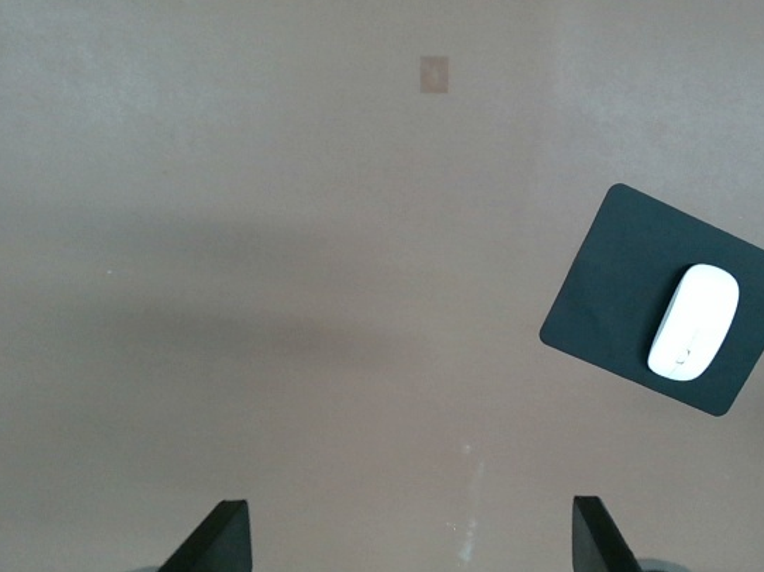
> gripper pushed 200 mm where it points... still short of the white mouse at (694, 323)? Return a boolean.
True
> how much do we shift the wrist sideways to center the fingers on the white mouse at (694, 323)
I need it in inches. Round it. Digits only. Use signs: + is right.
9
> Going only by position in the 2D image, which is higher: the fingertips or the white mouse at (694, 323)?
The white mouse at (694, 323)
